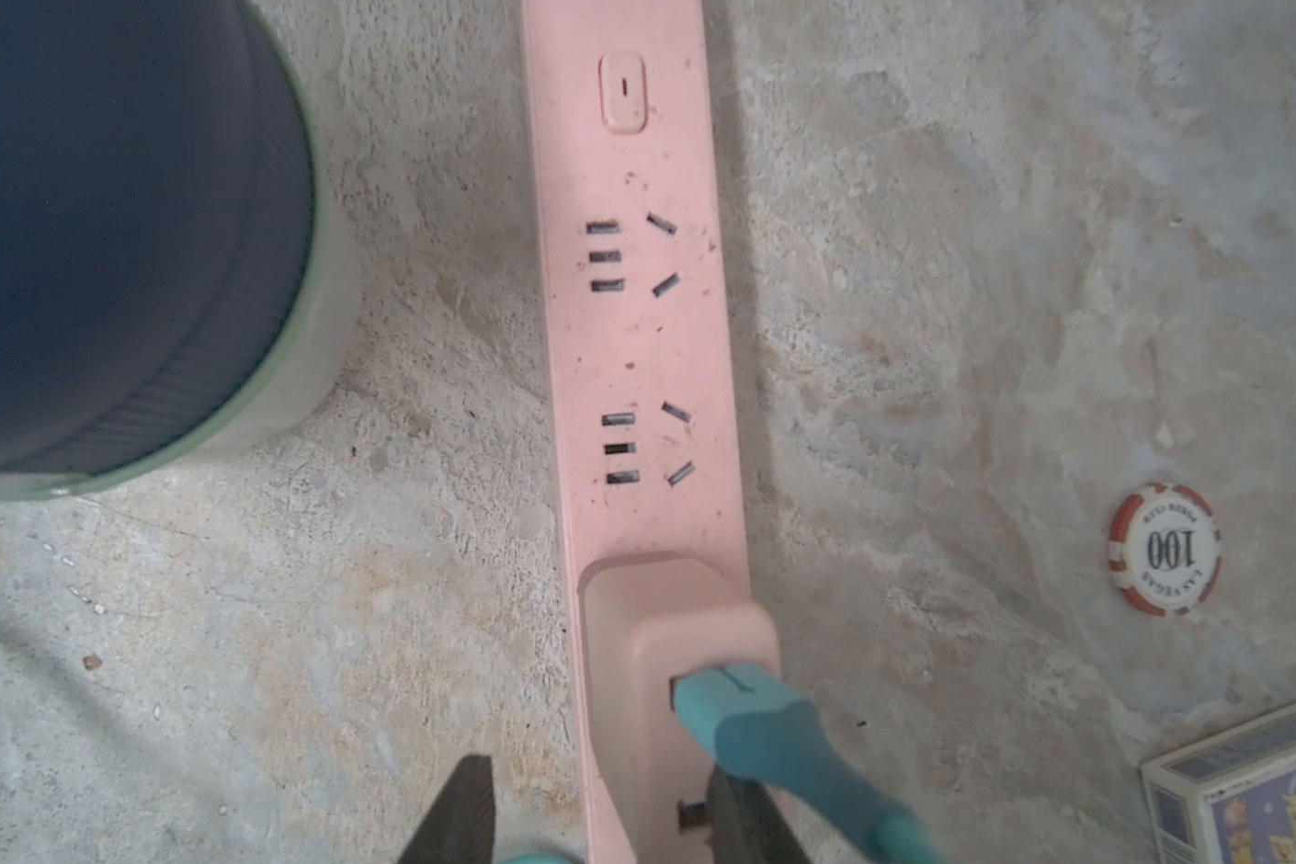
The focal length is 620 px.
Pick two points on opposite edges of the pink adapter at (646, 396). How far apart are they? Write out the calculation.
Physical size: about 4.4 cm
Endpoints: (551, 404), (733, 389)
Apparent size = sqrt((733 - 551)^2 + (404 - 389)^2) = 183 px
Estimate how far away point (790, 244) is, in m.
0.186
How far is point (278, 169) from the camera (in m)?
0.089
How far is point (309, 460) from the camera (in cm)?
16.2
